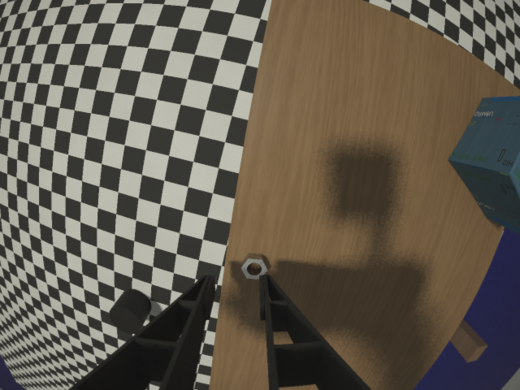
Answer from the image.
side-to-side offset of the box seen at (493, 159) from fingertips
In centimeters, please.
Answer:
Around 13.3 centimeters right.
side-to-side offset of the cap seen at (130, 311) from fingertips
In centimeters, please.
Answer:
Around 6.6 centimeters left.
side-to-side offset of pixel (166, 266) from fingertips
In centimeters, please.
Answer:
Around 4.5 centimeters left.
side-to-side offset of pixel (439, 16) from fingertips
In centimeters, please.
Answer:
Around 12.8 centimeters right.
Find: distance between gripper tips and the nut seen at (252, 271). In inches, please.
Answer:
Close to 1.0 inches.
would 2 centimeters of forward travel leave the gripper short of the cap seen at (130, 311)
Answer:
No
